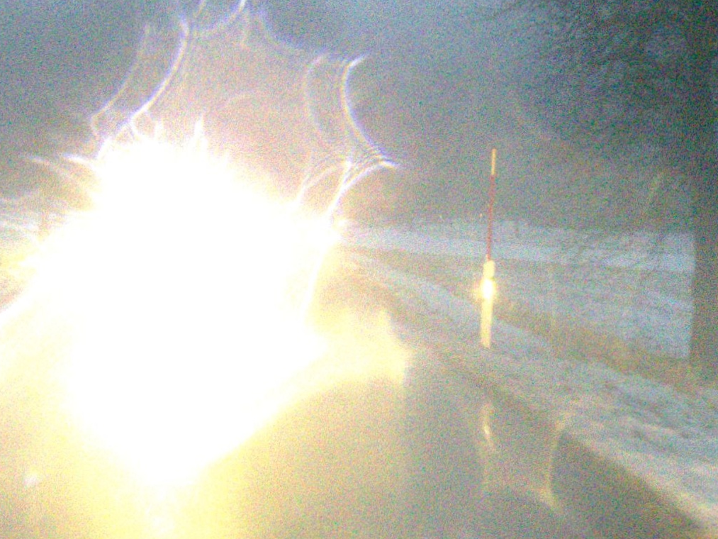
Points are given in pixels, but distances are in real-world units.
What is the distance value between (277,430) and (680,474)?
14.1ft

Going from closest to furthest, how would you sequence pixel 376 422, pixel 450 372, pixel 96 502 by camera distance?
pixel 96 502, pixel 376 422, pixel 450 372

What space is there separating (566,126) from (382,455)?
18.3 m

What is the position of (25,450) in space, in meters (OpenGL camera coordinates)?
(-2.21, -1.19, -16.05)

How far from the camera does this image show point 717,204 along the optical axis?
28274 mm

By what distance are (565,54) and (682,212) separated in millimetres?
4706

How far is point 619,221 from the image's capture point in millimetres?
28633

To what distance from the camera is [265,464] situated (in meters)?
15.0

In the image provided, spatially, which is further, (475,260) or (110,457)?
(475,260)

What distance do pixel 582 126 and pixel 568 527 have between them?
21395 mm

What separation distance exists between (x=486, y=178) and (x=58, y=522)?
52.3 feet

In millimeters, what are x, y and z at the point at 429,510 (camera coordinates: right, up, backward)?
(358, -1225, -12493)

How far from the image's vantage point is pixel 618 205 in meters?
29.0

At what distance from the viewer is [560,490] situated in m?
13.7

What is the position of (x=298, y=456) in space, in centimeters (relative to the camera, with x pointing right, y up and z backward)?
(-39, -117, -1535)

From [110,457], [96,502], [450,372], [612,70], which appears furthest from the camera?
[612,70]

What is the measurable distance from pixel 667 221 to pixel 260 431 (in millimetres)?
12514

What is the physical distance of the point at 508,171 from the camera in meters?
27.5

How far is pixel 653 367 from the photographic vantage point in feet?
91.8

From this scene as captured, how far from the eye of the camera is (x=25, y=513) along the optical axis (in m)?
12.7

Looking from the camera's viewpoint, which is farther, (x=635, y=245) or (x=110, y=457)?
(x=635, y=245)

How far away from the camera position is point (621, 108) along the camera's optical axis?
3002 cm

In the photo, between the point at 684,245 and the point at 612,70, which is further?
the point at 612,70
